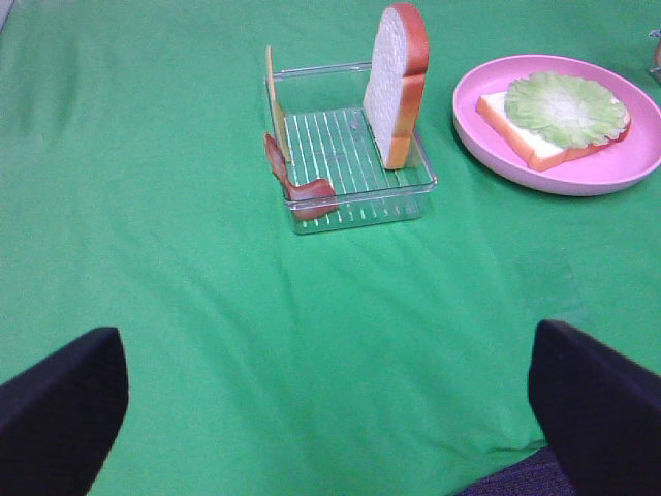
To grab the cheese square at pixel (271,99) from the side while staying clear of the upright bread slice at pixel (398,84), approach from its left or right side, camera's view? left
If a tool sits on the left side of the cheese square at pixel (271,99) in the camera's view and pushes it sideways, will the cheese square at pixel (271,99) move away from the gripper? no
